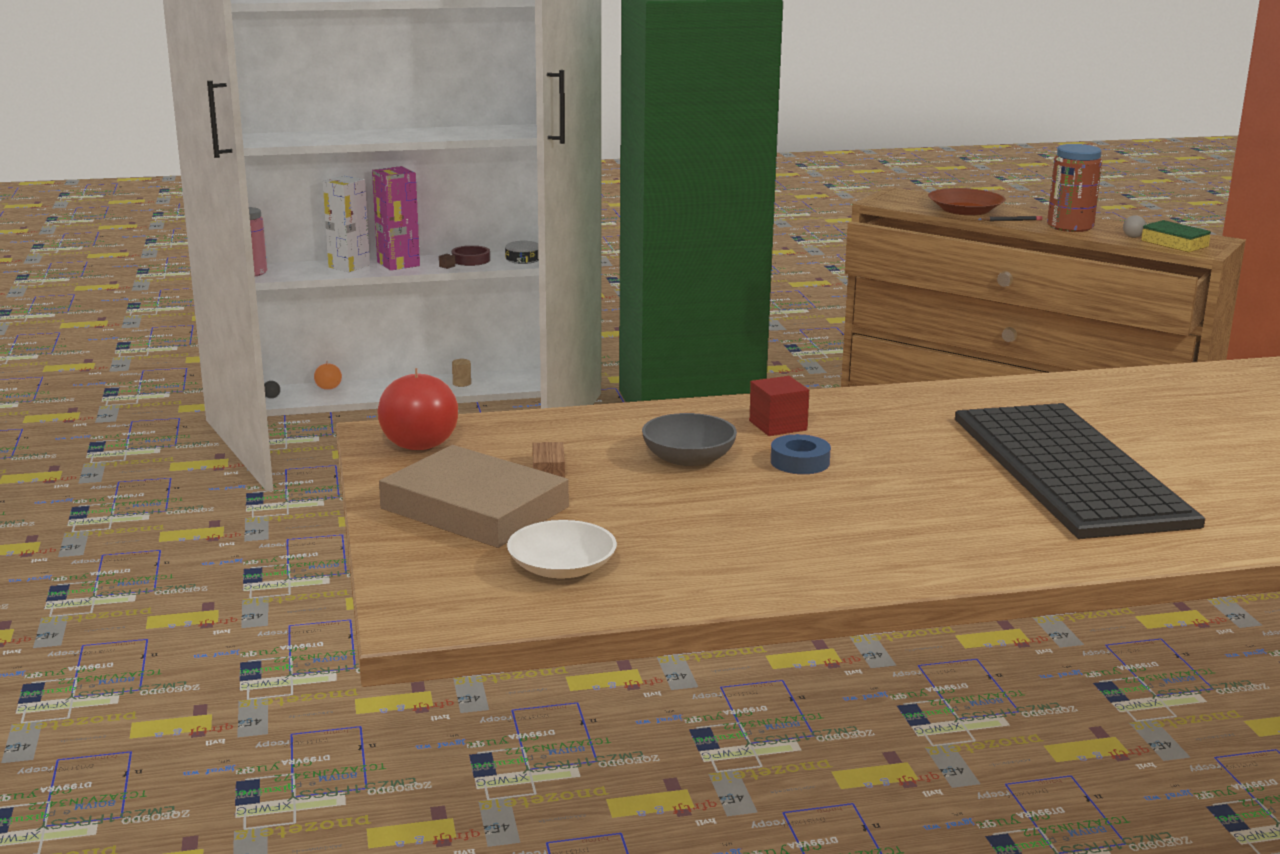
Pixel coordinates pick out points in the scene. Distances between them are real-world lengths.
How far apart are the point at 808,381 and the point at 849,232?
94.8cm

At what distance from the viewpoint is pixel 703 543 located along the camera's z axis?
4.722 ft

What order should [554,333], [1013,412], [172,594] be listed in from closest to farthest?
[1013,412], [172,594], [554,333]

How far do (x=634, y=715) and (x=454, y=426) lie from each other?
3.144 feet

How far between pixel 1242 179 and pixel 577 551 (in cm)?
295.3

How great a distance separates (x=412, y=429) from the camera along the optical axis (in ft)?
5.227

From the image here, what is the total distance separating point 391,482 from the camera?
1.484 meters

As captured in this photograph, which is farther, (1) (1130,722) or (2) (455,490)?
(1) (1130,722)

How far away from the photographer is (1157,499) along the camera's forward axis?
4.918 ft

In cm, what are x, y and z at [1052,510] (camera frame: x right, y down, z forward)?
(39.8, 8.1, 150.0)

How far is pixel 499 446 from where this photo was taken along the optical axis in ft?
5.401

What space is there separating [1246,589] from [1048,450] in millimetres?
263

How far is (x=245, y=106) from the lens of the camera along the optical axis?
3479 mm

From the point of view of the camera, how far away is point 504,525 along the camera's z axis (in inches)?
56.09

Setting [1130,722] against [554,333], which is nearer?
[1130,722]

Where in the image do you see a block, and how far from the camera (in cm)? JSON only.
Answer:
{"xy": [549, 457], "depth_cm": 157.3}

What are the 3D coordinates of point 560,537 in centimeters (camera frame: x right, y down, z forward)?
(-7.3, 10.1, 142.6)

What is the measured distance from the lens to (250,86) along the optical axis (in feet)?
11.370
